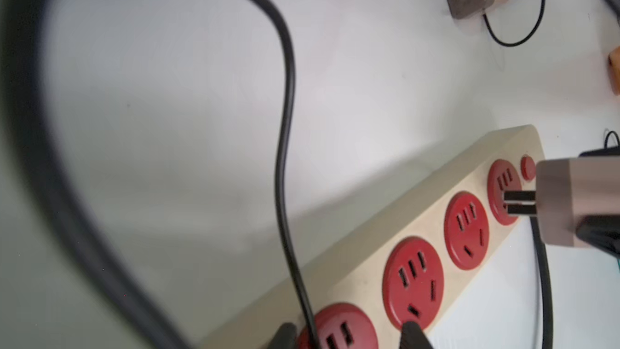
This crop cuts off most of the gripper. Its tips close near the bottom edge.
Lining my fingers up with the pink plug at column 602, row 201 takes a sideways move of 11cm right.
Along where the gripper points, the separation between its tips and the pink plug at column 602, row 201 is 5cm.
